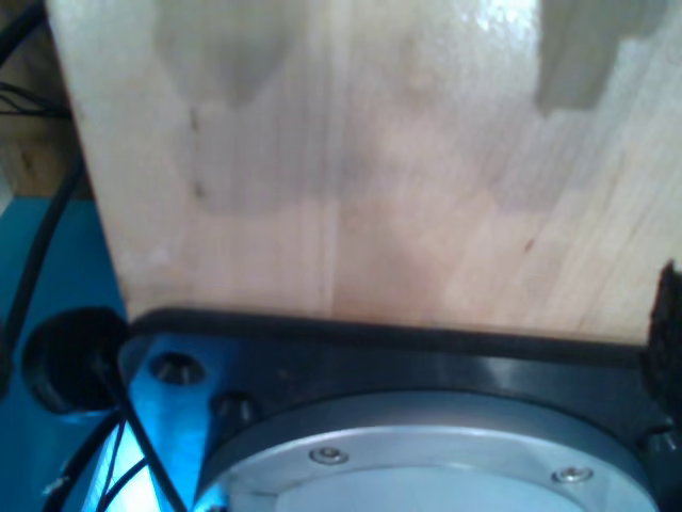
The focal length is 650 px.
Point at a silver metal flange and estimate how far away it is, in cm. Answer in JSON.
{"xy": [396, 452], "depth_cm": 13.9}
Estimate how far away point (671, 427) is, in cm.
14.2
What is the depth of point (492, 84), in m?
0.094
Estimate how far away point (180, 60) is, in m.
0.093
